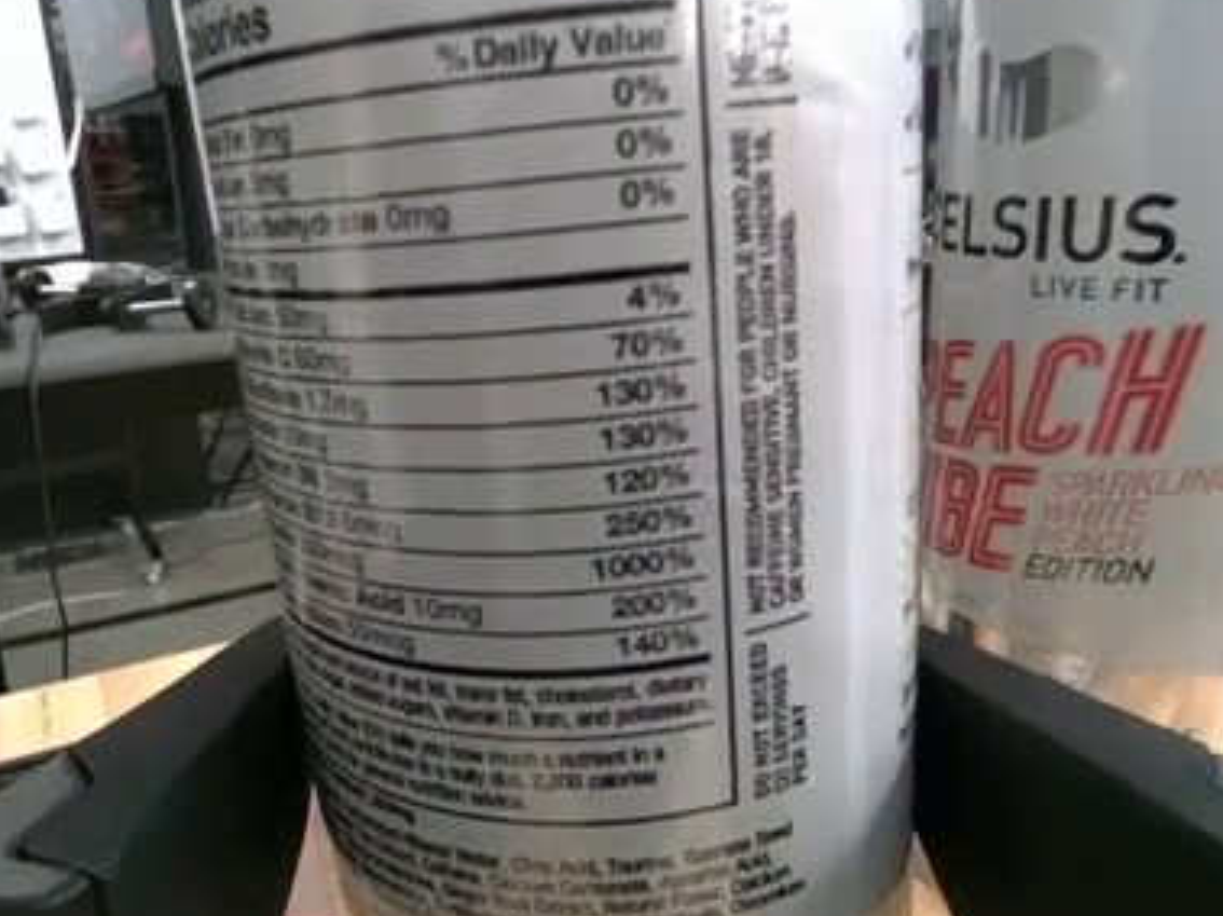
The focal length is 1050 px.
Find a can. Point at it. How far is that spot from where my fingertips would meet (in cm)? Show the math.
Where the fingertips would meet: pixel (628, 660), depth ≈ 10.9 cm
Can: pixel (561, 105), depth ≈ 6.1 cm
Forward = object depth - fingertip depth = 6.1 - 10.9 = -4.8 cm
Right of the fingertips ≈ -0.9 cm
Down from the fingertips ≈ -4.0 cm
Straight-line distance = √(forward² + right² + down²) = √((-4.8)² + (-0.9)² + (-4.0)²) = 6.3 cm
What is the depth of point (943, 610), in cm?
14.4
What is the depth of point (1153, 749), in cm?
7.6
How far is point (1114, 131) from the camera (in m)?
0.109
